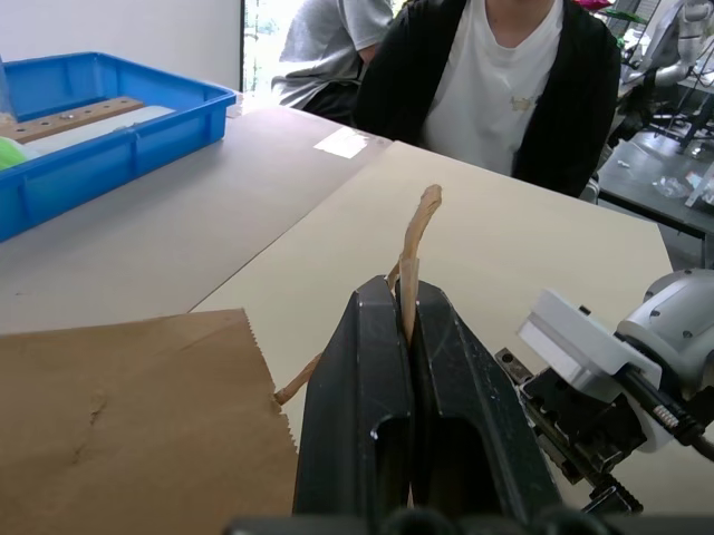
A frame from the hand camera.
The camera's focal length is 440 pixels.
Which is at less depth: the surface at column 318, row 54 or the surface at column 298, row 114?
surface at column 298, row 114
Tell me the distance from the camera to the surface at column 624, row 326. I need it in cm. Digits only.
21.0
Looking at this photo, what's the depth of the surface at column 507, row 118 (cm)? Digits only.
85.9
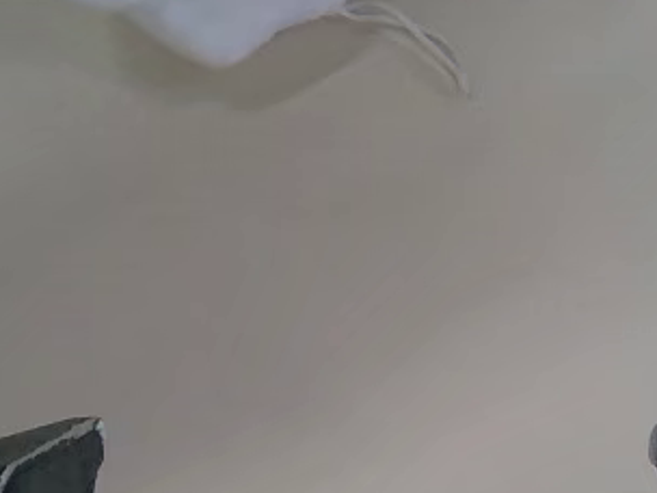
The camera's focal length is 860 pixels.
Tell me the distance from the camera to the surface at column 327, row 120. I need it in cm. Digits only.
22.9
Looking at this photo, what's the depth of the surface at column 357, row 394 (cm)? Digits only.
18.9
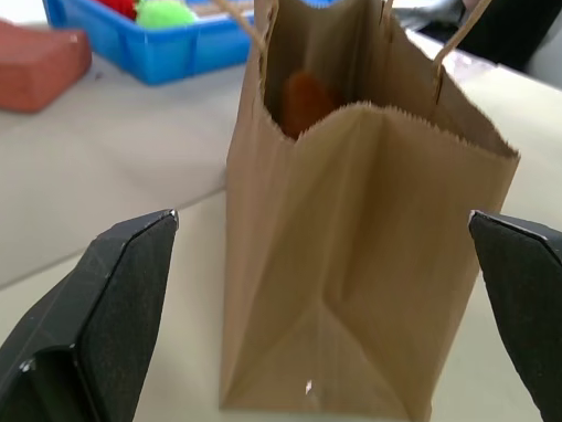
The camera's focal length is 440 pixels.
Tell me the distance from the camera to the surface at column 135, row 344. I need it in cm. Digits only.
7.6
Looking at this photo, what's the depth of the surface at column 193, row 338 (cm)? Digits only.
21.8
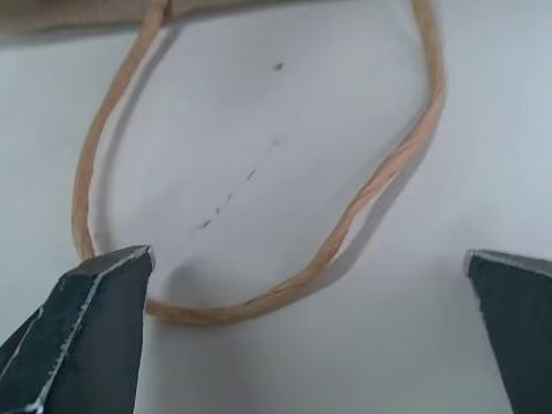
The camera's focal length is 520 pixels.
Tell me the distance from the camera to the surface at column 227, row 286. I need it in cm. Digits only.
11.1
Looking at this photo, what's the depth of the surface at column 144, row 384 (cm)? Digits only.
10.1
